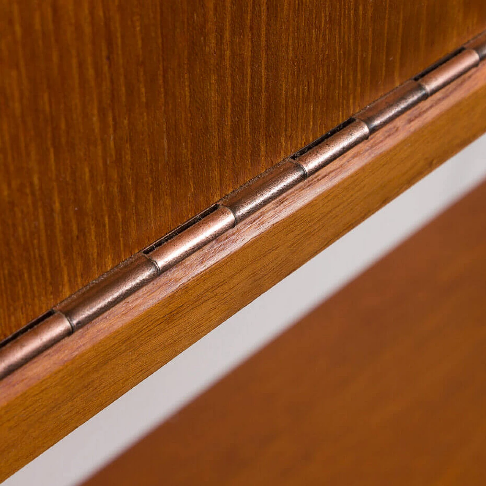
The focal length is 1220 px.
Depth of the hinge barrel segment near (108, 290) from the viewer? 14.3 cm.
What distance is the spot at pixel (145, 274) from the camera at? 14.6 cm.
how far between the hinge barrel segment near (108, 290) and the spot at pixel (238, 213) 2.2 cm.
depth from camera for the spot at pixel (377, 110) 17.2 cm.
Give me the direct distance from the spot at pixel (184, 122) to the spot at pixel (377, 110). 3.9 cm.
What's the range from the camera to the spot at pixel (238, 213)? 15.6 cm.
